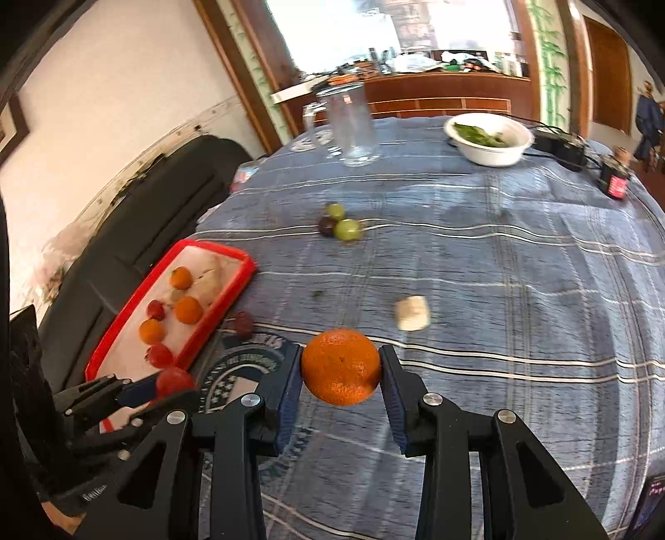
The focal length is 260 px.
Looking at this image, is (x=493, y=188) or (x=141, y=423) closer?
(x=141, y=423)

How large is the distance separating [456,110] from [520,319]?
1007 mm

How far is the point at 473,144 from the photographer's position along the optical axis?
289 millimetres

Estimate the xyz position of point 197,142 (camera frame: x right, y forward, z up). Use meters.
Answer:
(-0.731, 1.016, 0.739)

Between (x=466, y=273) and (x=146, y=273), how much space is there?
3.575 ft

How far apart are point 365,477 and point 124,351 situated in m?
0.376

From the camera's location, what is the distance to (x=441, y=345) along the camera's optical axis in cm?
19.0

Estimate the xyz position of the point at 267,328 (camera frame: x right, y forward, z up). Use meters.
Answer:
(-0.074, 0.253, -0.044)

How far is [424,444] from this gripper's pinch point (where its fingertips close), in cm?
7.1

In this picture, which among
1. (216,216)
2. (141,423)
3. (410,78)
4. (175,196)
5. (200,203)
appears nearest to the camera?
(141,423)

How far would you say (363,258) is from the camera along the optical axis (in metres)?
0.276

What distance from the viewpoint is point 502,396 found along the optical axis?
0.482 feet

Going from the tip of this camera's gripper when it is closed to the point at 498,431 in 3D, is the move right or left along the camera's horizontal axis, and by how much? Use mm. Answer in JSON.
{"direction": "right", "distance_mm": 48}

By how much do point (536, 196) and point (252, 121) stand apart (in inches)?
61.48

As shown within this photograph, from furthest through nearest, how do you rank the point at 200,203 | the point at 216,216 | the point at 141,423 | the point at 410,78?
1. the point at 200,203
2. the point at 410,78
3. the point at 216,216
4. the point at 141,423

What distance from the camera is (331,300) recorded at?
9.90 inches

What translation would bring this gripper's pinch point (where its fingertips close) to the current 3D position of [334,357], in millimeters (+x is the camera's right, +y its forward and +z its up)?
(-3, -29, 8)

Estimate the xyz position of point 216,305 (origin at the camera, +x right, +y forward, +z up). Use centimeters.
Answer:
(-13.4, 25.6, -2.1)

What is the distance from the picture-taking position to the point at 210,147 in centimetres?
105.4

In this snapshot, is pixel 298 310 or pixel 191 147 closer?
pixel 298 310

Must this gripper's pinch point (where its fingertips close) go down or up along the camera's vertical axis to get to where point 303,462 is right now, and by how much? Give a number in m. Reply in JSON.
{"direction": "down", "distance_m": 0.097}

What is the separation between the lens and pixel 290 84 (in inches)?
40.84

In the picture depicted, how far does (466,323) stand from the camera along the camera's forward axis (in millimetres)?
192

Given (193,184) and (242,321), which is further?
(193,184)

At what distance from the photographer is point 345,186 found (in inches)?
15.17

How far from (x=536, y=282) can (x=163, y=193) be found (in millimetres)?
1274

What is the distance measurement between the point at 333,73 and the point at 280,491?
1.532m
